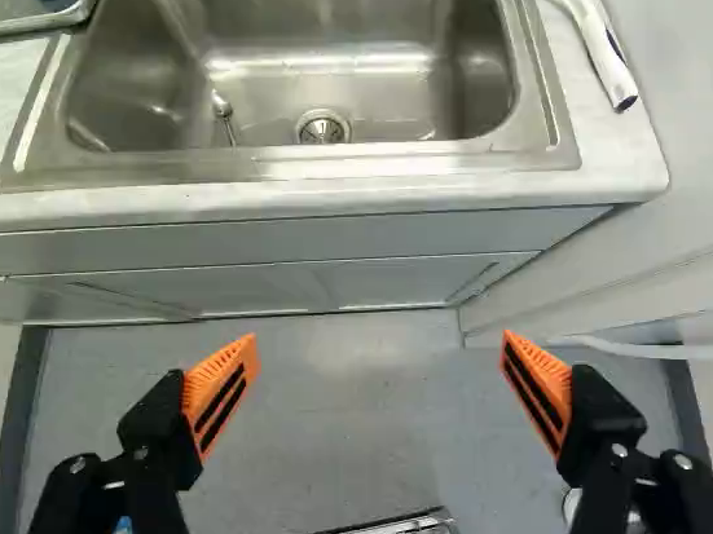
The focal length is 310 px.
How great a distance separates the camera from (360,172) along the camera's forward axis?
0.328m

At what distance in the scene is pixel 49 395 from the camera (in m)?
1.129

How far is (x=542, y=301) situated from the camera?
1.853 feet

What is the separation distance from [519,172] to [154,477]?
362mm

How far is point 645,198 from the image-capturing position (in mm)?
324

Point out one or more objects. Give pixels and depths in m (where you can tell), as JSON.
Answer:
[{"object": "white-handled brush", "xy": [588, 27], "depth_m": 0.345}, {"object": "sink basin", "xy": [338, 69], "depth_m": 0.639}, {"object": "tray", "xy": [14, 27]}]

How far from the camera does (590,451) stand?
10.2 centimetres

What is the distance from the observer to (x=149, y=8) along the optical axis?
49.2 cm

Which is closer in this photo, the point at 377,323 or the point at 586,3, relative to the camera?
the point at 586,3

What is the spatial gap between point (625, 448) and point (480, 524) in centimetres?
119.6

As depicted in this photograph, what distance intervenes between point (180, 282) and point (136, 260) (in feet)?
0.461

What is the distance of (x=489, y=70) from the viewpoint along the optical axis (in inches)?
16.38

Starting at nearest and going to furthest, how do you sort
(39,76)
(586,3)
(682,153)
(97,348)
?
(682,153)
(586,3)
(39,76)
(97,348)

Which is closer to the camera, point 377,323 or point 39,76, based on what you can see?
point 39,76

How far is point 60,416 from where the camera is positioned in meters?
1.107

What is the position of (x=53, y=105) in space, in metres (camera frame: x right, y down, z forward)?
(-0.354, -0.189, 0.375)

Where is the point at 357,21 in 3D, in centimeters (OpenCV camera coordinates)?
(0.3, -47.2, 59.3)

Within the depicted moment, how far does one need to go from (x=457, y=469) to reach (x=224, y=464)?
77.6cm
